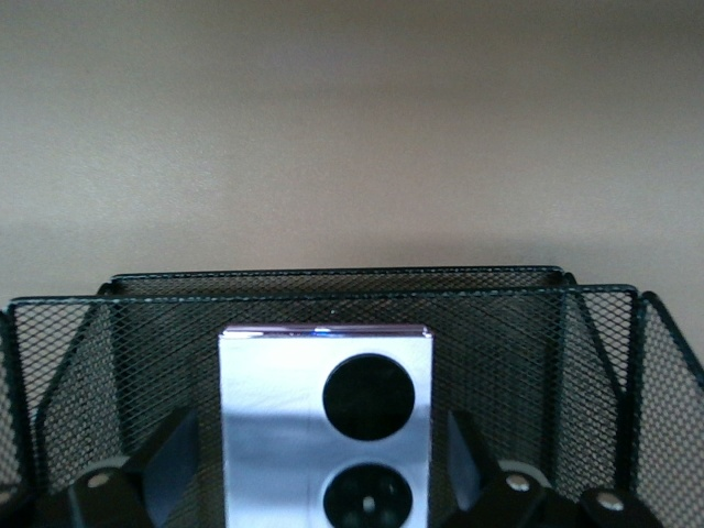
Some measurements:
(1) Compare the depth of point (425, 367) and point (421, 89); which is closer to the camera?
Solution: Point (425, 367) is the nearer one.
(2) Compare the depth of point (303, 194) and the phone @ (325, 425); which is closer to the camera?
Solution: The phone @ (325, 425) is the nearer one.
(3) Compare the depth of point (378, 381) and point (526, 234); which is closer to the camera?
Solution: Point (378, 381) is the nearer one.
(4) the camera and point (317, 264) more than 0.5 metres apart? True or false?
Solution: False
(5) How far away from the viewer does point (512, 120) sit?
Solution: I'd say 0.222 metres.
